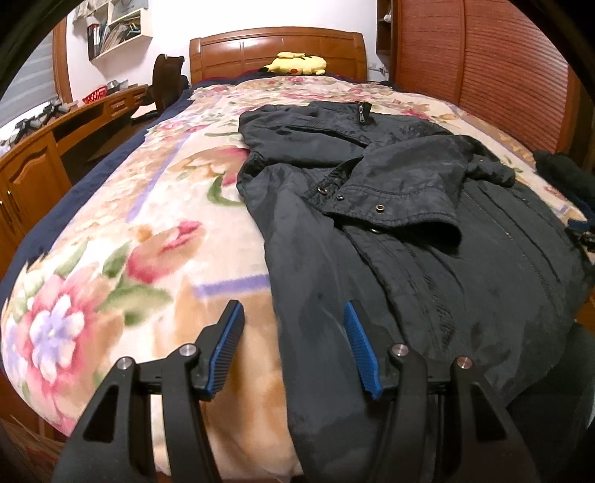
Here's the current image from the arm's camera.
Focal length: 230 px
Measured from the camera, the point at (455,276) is 12.7 centimetres away.
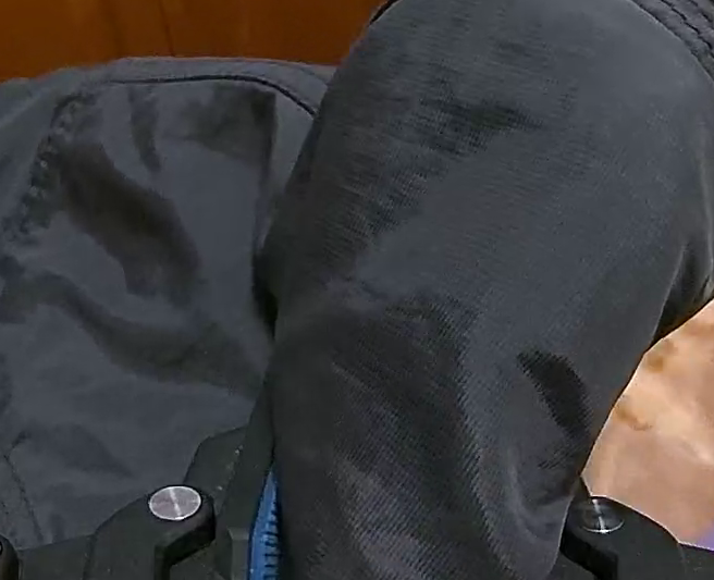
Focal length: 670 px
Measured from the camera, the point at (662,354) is 24.0 centimetres away.
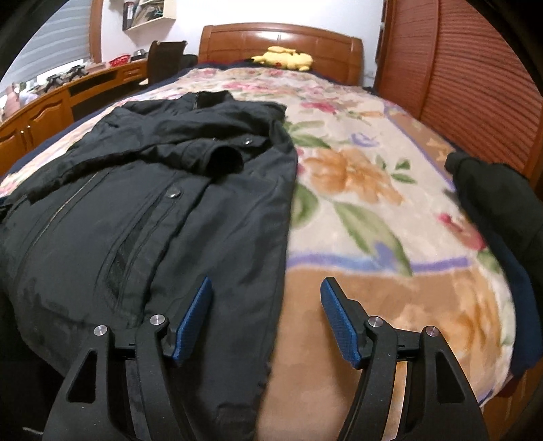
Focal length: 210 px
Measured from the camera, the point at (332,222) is 19.8 centimetres away.
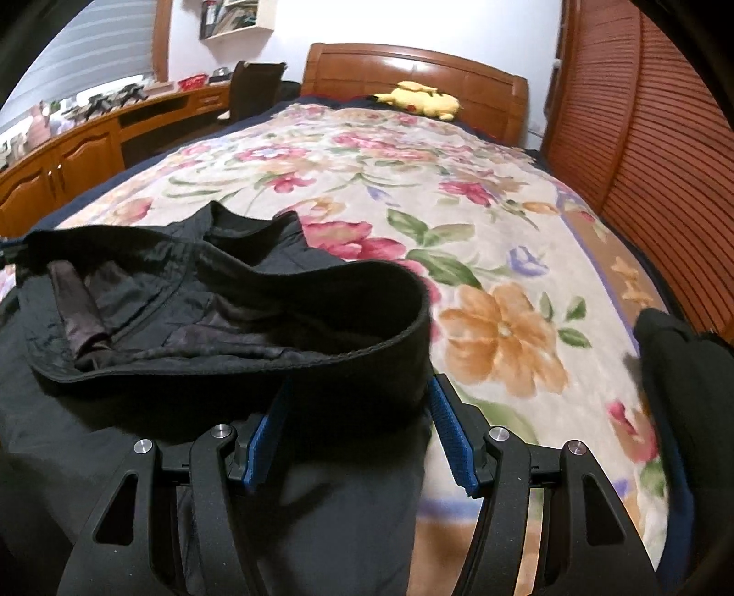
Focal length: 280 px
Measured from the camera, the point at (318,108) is 132.1 centimetres away.
